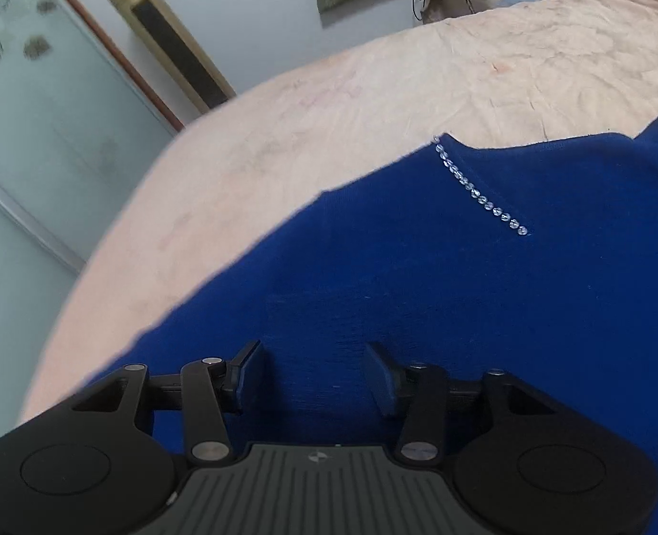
[request] Farther one, the surface at (x=584, y=220) or the surface at (x=137, y=300)? Reply in plain English.
[reply] Comparing the surface at (x=137, y=300) and the surface at (x=584, y=220), the more distant object is the surface at (x=137, y=300).
[request] For the surface at (x=345, y=27) and the surface at (x=443, y=317), whose distance to the camera is larger? Reply in plain English.
[reply] Comparing the surface at (x=443, y=317) and the surface at (x=345, y=27), the more distant object is the surface at (x=345, y=27).
[request] What's the distance to the surface at (x=228, y=219) from the camera position? Answer in cm. Reply in plain English.
[reply] Seen from the camera, the surface at (x=228, y=219) lies at a depth of 31.3cm.
[request] Tell me how far into the scene the surface at (x=423, y=165) sits, measured from the camera. Answer in cm. Reply in plain English.
[reply] In this image, the depth of the surface at (x=423, y=165) is roughly 22.1cm.
[request] How far is the surface at (x=517, y=462) to the surface at (x=228, y=219)? Answer in cm. Reply in plain English.
[reply] The 3D distance between the surface at (x=517, y=462) and the surface at (x=228, y=219) comes to 30.1cm.
